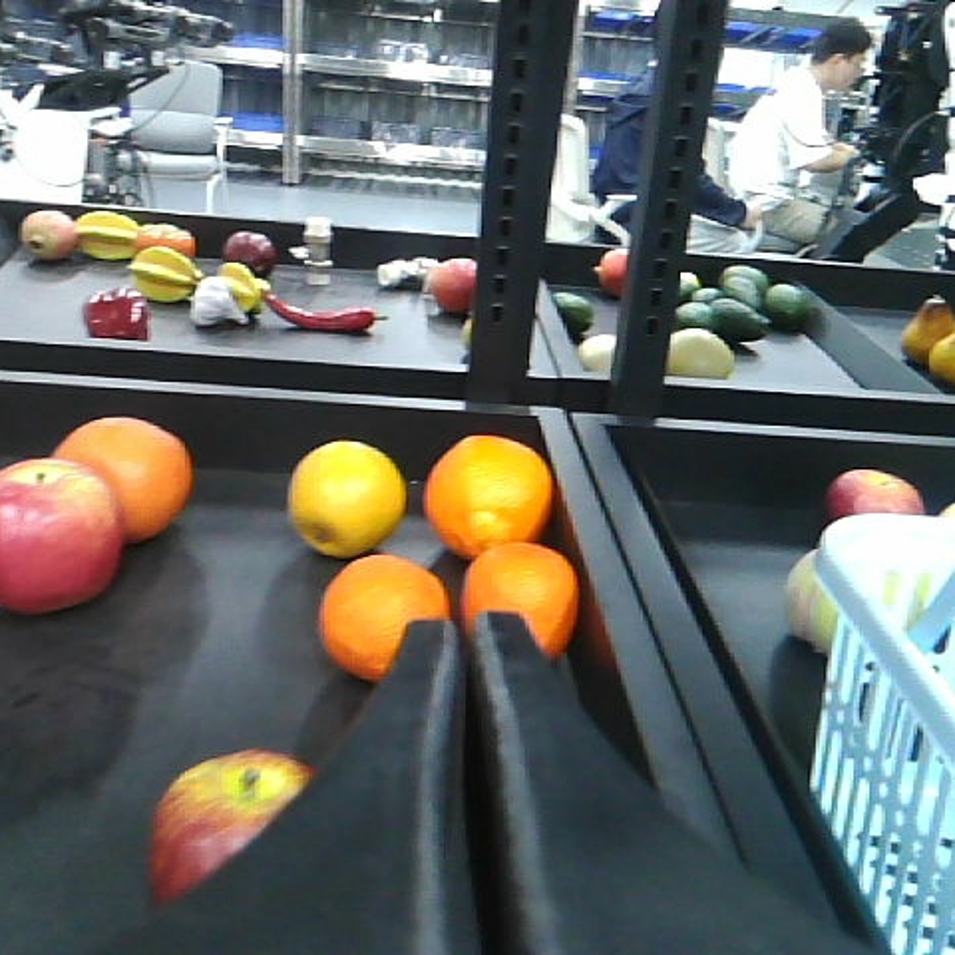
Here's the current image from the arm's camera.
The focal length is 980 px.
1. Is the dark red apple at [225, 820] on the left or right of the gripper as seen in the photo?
left
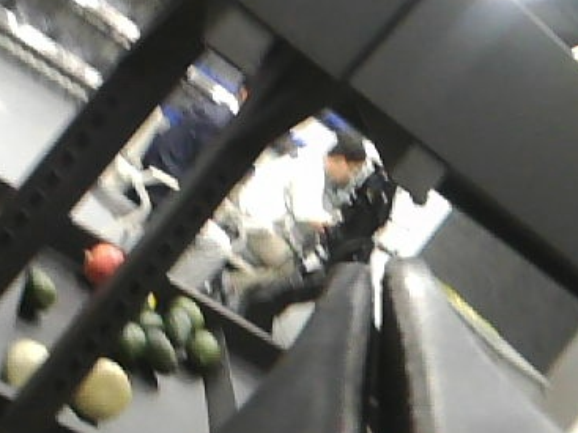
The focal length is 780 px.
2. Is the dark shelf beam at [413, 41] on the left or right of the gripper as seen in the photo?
right
